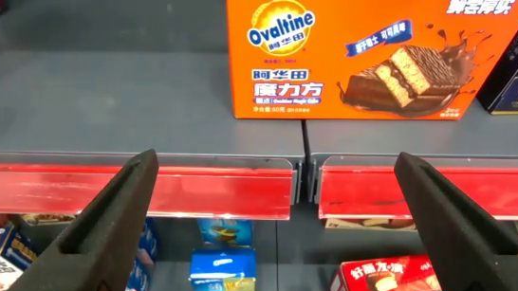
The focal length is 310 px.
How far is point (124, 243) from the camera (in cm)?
9.1
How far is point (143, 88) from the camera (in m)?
0.267
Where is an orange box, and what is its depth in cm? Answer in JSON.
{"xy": [358, 57], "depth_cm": 19.6}
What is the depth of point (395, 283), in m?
0.452
